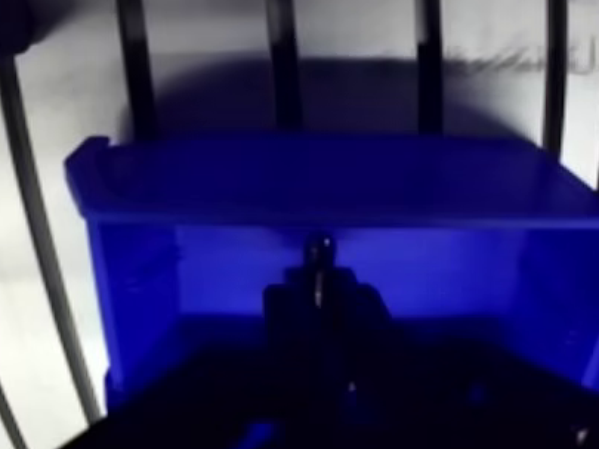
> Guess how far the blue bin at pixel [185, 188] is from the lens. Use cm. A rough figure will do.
14 cm or so.
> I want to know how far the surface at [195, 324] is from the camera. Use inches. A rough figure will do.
It's 9 in away.
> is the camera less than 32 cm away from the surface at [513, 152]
yes
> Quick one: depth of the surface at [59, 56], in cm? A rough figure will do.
About 18 cm.
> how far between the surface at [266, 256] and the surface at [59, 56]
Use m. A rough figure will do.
Close to 0.11 m.
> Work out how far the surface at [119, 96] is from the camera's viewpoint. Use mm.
Somewhere near 188 mm.
